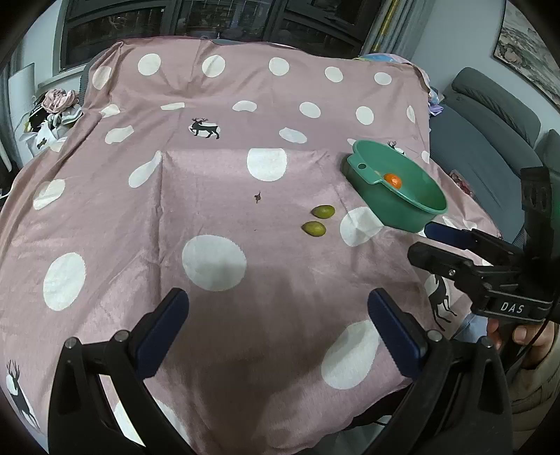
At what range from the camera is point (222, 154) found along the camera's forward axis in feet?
0.98

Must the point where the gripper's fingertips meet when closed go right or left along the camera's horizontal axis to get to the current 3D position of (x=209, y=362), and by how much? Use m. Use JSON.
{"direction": "left", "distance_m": 0.055}

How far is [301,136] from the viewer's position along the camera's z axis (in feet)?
1.55

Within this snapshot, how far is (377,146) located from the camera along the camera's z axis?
1.268 ft

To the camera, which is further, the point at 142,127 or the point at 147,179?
the point at 142,127

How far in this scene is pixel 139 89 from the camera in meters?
0.40

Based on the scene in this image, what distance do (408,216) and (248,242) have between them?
9.04 inches

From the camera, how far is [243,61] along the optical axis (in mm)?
480

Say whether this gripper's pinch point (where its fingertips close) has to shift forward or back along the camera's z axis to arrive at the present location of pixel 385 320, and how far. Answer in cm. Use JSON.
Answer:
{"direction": "back", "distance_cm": 4.4}

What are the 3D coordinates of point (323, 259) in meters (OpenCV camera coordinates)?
(0.051, 0.037, 0.249)

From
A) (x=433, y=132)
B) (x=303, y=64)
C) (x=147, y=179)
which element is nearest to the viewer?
(x=147, y=179)

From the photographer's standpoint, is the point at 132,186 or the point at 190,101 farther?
the point at 190,101

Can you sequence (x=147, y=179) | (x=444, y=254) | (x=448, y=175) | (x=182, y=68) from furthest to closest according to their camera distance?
(x=448, y=175), (x=182, y=68), (x=147, y=179), (x=444, y=254)

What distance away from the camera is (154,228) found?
0.608 feet

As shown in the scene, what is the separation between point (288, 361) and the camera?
0.15 m

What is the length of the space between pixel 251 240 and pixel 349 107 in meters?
0.62

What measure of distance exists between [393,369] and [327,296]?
114 mm

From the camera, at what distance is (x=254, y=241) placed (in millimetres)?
243

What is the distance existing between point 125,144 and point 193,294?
0.32m

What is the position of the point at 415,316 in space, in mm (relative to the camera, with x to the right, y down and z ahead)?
(146, 95, 184)

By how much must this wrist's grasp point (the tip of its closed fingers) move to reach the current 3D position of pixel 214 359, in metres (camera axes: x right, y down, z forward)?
(-0.051, 0.067, 0.008)

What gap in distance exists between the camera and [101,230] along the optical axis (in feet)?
0.61

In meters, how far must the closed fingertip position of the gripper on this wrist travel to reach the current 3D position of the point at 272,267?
0.10

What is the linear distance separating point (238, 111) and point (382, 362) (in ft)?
1.93

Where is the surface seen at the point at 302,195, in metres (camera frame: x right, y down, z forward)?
(0.032, -0.048, 0.315)

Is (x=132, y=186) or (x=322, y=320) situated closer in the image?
(x=322, y=320)

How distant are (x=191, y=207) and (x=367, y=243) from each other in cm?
22.3
